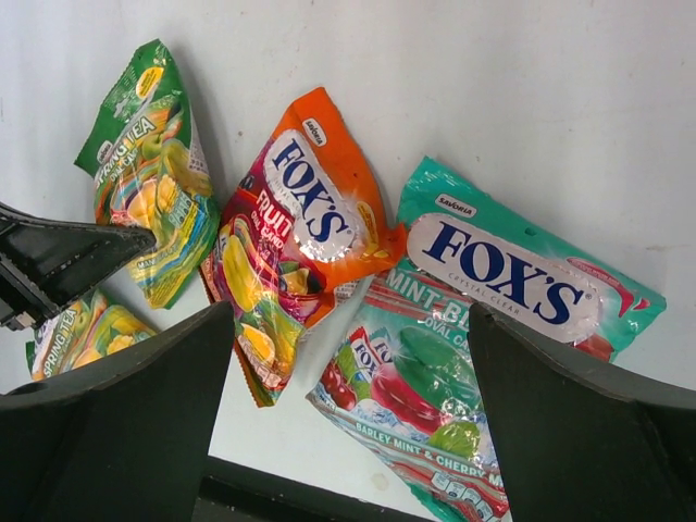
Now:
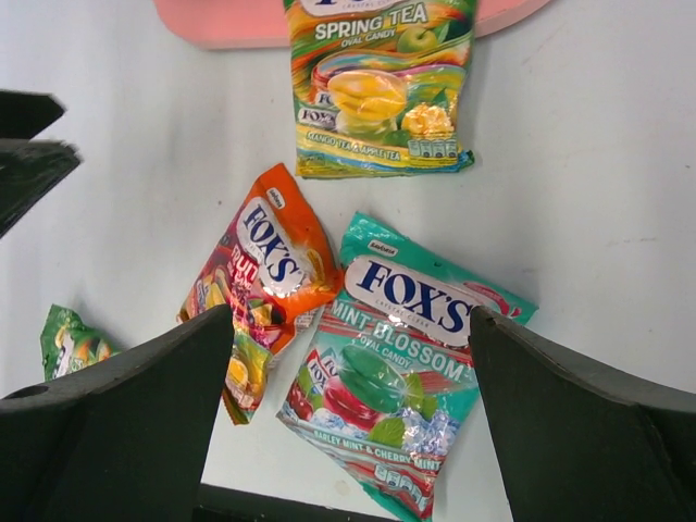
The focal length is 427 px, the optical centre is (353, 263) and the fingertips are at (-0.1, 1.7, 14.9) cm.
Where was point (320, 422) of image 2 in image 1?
[365, 414]
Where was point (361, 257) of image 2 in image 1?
[429, 216]
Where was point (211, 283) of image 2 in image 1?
[229, 235]
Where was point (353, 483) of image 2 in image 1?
[397, 480]
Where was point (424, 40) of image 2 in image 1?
out of view
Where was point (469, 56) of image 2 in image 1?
out of view
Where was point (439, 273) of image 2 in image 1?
[534, 244]
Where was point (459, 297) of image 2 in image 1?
[564, 279]
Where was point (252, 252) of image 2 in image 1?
[285, 201]
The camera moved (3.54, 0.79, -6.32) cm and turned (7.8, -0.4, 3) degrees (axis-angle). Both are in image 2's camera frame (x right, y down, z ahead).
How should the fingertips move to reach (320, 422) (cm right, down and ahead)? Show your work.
In image 1: (365, 414)
Lens distortion: small
Corrected for the turn = (365, 414) rotated by (-7.8, 0.4, -3) degrees = (379, 482)
Parallax in y = 482 − 422 = 60 px
Pixels from centre = 482 − 263 = 219 px
Depth = (focal length × move down − pixels from centre × move ahead) / parallax = (427 × 0.79 − 219 × (-6.32)) / 60 = (337.33 − (-1384.08)) / 60 = 1721.41 / 60 = 28.7 cm
Right of the camera = (x − centre x) × depth / focal length = (320 − 353) × 28.7 / 427 = -2.2 cm
Down from the camera = (y − centre y) × depth / focal length = (422 − 263) × 28.7 / 427 = 10.7 cm
Offset = (right, down, depth) − fingertips = (-2.2, 10.7, 28.7) − (-0.1, 1.7, 14.9) = (-2.1, 9.0, 13.8) cm
Between the fingers? no
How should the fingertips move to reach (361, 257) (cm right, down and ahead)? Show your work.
In image 1: (429, 216)
Lens distortion: small
Corrected for the turn = (429, 216) rotated by (-7.8, 0.4, -3) degrees = (431, 270)
Parallax in x = 431 − 361 = 70 px
Pixels from centre = 431 − 353 = 78 px
Depth = (focal length × move right − pixels from centre × move ahead) / parallax = (427 × 3.54 − 78 × (-6.32)) / 70 = (1511.58 − (-492.96)) / 70 = 2004.54 / 70 = 28.6 cm
Right of the camera = (x − centre x) × depth / focal length = (361 − 353) × 28.6 / 427 = 0.5 cm
Down from the camera = (y − centre y) × depth / focal length = (257 − 263) × 28.6 / 427 = -0.4 cm
Offset = (right, down, depth) − fingertips = (0.5, -0.4, 28.6) − (-0.1, 1.7, 14.9) = (0.6, -2.1, 13.7) cm
Between the fingers? no
